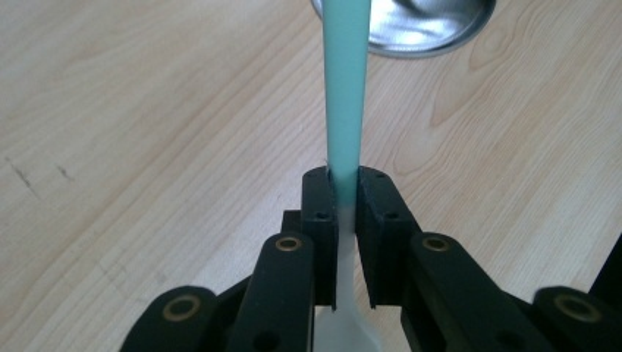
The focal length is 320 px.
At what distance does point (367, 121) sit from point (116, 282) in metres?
0.188

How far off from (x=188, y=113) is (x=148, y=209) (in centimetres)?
7.0

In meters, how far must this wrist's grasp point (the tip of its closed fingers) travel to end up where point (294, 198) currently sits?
0.092

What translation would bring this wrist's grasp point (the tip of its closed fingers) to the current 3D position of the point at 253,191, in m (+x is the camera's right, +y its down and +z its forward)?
(-0.047, 0.002, 0.091)

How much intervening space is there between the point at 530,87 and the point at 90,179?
1.016 ft

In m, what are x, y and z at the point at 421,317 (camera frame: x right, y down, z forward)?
(0.024, 0.031, 0.070)

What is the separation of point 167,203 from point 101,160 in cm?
5.7

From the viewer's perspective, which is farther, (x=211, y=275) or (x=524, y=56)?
(x=524, y=56)

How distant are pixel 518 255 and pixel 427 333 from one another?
160 millimetres

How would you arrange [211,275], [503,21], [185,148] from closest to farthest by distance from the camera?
[211,275], [185,148], [503,21]

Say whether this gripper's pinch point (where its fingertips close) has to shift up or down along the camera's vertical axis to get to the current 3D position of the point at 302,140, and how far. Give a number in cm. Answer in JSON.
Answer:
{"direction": "up", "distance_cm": 3.2}

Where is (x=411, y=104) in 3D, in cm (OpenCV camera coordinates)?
(7.0, -5.0, 22.1)

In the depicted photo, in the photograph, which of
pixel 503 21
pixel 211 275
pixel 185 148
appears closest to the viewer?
pixel 211 275

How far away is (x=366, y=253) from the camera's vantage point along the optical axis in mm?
90

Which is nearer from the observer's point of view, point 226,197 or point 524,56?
point 226,197

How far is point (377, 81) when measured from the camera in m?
0.228

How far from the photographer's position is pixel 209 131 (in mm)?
217

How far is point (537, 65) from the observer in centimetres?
23.0

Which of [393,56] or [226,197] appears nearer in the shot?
[226,197]

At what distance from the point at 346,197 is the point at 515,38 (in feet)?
0.731

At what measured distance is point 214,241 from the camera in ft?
0.642

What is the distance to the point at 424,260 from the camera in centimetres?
6.6

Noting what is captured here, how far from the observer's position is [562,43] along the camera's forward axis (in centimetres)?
23.5

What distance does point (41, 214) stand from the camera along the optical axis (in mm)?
203

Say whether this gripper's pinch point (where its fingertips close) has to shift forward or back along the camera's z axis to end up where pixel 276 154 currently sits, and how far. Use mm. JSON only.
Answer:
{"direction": "forward", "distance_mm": 98}

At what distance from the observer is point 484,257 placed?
19.0 centimetres

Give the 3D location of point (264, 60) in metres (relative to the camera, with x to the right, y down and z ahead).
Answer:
(-0.034, -0.085, 0.233)
